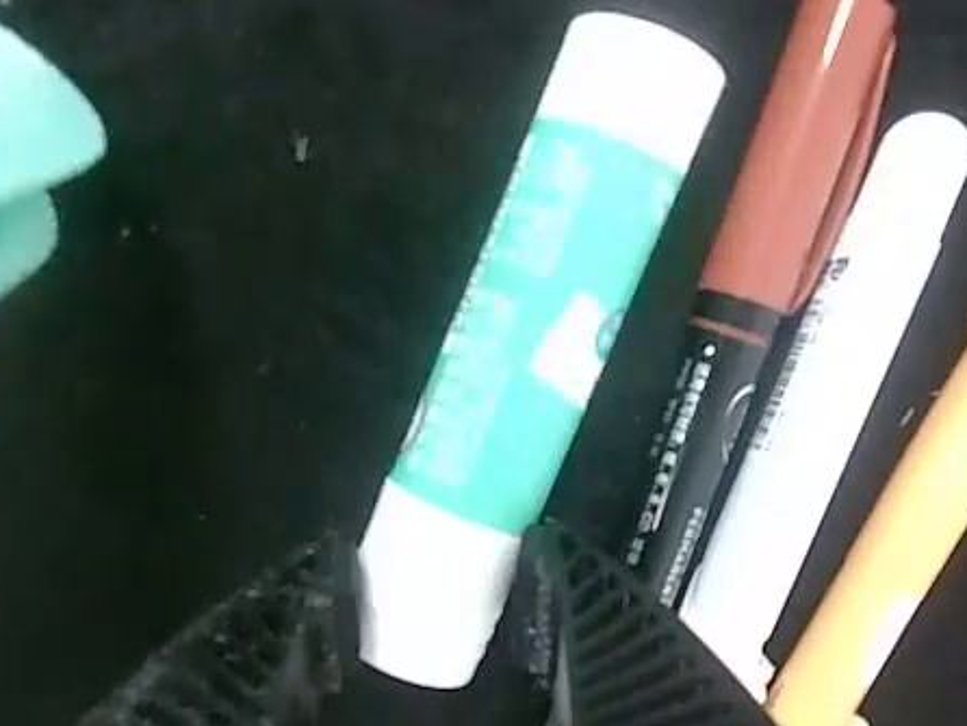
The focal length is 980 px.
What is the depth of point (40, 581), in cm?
13.1
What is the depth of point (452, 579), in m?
0.12
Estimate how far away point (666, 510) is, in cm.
12.2
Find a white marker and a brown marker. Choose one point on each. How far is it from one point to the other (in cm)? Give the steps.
White marker: pixel (846, 336), depth ≈ 12.1 cm
Brown marker: pixel (814, 135), depth ≈ 11.4 cm
Offset across the image ≈ 2.3 cm
Depth offset = 12.1 − 11.4 = 0.7 cm
Distance = √(offset across the image² + depth offset²) = √(2.3² + 0.7²) = 2.4 cm
